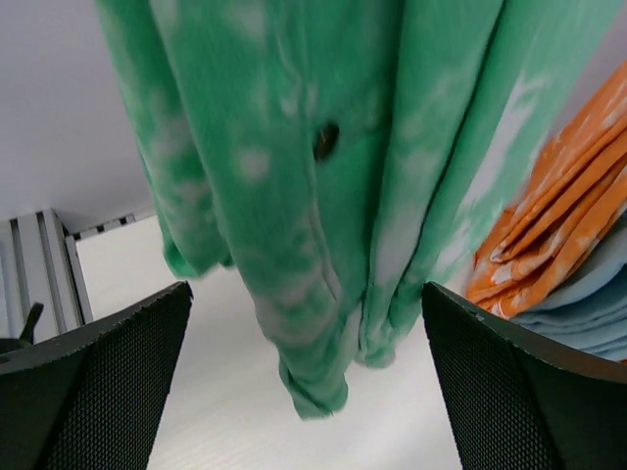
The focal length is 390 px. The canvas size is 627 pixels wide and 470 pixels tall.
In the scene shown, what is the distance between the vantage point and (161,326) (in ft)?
0.400

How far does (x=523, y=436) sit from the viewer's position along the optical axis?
80 mm

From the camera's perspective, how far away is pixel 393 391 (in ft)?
1.260

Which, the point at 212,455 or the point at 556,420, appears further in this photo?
the point at 212,455

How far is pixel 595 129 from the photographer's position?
0.312 m

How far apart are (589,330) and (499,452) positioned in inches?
11.64

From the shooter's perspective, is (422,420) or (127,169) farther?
(127,169)

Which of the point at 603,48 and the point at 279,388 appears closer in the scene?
the point at 279,388

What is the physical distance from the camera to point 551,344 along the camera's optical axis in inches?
3.52

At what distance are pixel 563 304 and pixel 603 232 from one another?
7.6 centimetres

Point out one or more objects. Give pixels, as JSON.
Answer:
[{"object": "trousers", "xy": [323, 186]}]

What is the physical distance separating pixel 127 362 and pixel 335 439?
30.4 centimetres

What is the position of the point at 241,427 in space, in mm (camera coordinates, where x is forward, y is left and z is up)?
(355, 67, -176)

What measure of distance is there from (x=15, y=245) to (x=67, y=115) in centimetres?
17.3

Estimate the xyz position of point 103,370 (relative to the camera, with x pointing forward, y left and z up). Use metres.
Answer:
(0.089, 0.049, -0.031)

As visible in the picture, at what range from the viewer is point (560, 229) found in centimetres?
33.7

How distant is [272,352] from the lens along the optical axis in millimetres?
402

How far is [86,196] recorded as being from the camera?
0.517m
